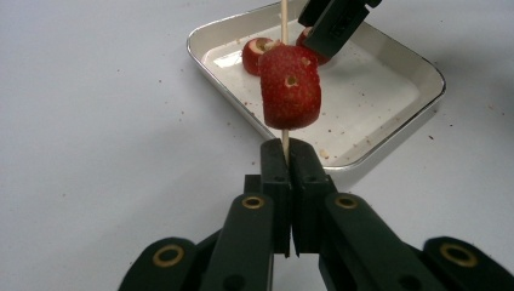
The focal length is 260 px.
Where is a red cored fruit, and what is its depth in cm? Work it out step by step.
Pixel: (287, 63)
Edges: (286, 45), (295, 129)
Size in pixels = √((295 - 286)² + (129 - 45)²) = 84 px
Real size ≈ 2.6 cm
Depth = focal length · real size / size in pixels = 260 · 2.6 / 84 = 8.0 cm
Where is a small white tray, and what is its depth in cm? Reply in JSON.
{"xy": [382, 84], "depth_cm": 20.5}
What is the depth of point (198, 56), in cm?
19.5
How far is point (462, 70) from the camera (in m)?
0.23
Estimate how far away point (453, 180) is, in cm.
16.1
